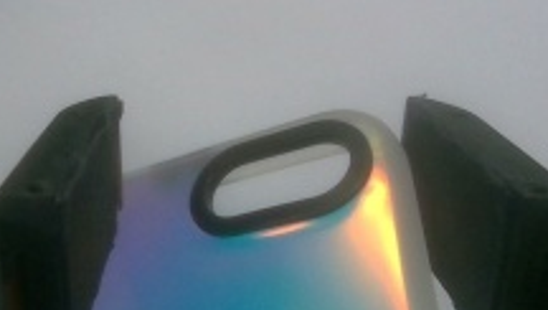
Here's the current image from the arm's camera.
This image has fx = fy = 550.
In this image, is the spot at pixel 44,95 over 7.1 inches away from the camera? Yes.
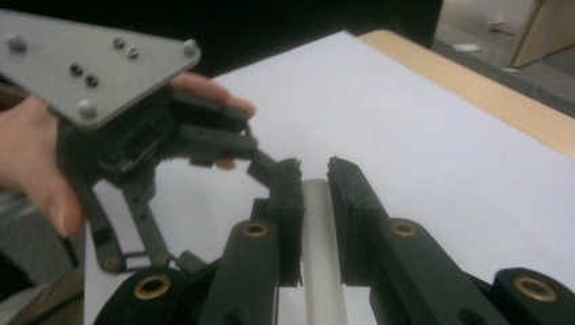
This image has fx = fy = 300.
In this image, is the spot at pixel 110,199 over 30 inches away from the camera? No.
